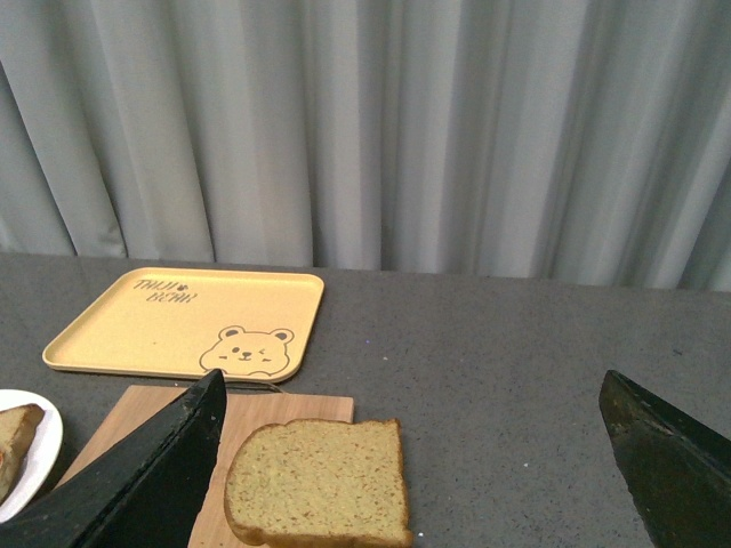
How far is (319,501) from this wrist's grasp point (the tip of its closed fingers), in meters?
0.30

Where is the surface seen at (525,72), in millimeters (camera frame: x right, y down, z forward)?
(208, -270, 589)

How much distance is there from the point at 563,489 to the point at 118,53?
0.68m

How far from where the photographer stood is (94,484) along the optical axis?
66mm

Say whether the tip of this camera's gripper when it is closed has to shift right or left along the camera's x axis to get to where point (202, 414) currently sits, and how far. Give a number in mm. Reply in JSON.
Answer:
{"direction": "left", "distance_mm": 39}

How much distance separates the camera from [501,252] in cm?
71.9

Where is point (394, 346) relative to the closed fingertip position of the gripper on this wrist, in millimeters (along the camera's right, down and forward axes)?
(27, 60, 459)

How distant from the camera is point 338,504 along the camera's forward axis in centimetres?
35.4

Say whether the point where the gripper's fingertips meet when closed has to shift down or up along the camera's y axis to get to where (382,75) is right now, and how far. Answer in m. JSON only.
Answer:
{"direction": "up", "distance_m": 0.297}

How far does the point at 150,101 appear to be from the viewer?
590 millimetres

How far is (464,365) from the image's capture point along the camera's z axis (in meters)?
0.53

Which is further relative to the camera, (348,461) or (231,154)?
(231,154)

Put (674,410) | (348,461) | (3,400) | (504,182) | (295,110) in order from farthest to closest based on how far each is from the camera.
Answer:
(504,182) → (295,110) → (3,400) → (348,461) → (674,410)

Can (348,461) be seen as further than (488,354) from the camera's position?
No

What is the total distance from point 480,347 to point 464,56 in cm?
36.8

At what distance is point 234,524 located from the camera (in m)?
0.34

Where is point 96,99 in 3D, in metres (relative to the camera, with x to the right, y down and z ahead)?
(-0.379, -0.253, 0.633)

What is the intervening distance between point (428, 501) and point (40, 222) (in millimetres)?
725

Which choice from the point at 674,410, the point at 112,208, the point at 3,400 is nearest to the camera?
the point at 674,410

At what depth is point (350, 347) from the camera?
1.831 ft

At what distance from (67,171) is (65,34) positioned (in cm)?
18.3

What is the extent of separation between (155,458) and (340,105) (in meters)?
0.60

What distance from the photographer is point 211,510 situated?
0.36 meters

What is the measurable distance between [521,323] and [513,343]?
0.05 m

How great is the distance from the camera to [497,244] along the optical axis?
0.72 m

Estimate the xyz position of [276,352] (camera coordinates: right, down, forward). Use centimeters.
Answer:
(-10.7, 8.7, 54.4)

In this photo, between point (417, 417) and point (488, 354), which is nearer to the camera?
point (417, 417)
